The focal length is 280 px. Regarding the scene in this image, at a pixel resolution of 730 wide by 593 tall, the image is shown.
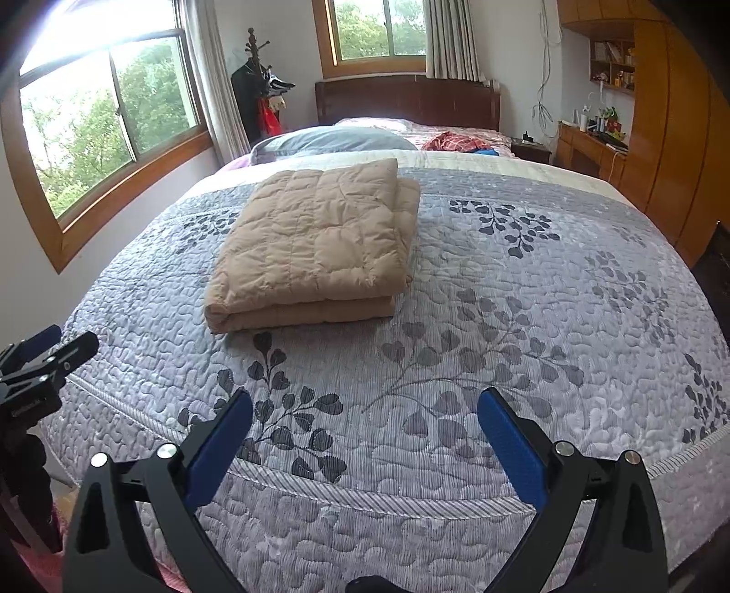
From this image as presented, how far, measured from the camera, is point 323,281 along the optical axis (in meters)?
0.247

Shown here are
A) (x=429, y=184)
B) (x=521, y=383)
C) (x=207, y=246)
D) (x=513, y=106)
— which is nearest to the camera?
(x=521, y=383)

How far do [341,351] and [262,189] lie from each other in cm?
29.3

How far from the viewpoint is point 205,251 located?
45.4 cm

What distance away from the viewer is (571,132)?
5.693 ft

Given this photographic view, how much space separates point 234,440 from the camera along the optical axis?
0.089 meters

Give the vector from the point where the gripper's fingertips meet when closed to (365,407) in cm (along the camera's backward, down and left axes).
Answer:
(-10.8, 4.9, 0.0)

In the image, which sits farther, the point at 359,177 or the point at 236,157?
the point at 236,157

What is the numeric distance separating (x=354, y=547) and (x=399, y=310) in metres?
0.240

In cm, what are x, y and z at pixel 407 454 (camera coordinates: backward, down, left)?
(-20.4, 11.6, -3.5)

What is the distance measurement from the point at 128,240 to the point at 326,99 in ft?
7.412

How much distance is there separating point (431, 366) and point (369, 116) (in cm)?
284.5

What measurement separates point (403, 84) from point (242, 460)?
2959mm

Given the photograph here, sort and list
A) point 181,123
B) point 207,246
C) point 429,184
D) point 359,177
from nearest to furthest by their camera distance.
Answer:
point 359,177 → point 207,246 → point 429,184 → point 181,123

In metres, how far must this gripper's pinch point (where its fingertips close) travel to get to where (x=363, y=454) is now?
0.113

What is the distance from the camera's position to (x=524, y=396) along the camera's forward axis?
0.728 feet

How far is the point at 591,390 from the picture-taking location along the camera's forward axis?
0.212m

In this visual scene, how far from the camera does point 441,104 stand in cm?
208.6

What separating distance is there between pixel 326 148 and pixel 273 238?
36.55 inches

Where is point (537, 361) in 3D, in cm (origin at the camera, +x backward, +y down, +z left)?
(-24.4, 5.2, -17.7)

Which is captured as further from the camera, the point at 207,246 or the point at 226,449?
the point at 207,246

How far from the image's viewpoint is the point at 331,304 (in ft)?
0.883

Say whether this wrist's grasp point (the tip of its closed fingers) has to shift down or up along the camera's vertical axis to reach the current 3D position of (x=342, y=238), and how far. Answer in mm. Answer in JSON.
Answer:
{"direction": "up", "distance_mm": 108}

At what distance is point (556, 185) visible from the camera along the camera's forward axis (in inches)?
20.76

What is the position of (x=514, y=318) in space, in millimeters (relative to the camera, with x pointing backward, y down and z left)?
(-282, 9, -169)

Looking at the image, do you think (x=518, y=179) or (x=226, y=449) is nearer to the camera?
(x=226, y=449)

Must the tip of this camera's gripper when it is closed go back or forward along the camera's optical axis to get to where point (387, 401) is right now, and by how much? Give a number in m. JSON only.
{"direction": "forward", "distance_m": 0.109}
